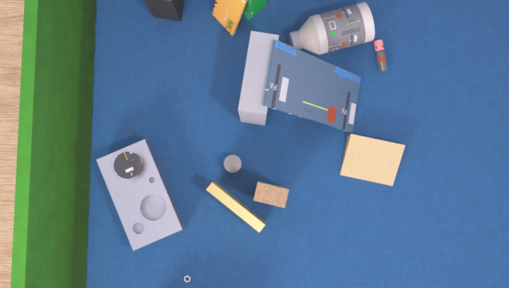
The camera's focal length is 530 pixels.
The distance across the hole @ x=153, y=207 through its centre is 4.0 centimeters.
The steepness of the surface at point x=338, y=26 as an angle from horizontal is 7°.
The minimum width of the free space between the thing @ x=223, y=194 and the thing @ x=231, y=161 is 2.6 centimeters.
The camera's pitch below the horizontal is 85°.
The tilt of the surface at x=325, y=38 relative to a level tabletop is 31°.
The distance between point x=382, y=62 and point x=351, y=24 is 8.8 centimeters.
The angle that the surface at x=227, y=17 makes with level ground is 73°.
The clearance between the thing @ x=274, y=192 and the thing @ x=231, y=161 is 3.5 centimeters.
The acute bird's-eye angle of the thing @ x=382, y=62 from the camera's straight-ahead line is 6°.
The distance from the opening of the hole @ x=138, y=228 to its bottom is 1.0 centimeters.
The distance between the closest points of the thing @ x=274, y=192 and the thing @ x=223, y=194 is 1.8 centimeters.
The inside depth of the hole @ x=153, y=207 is 1.6 centimeters.
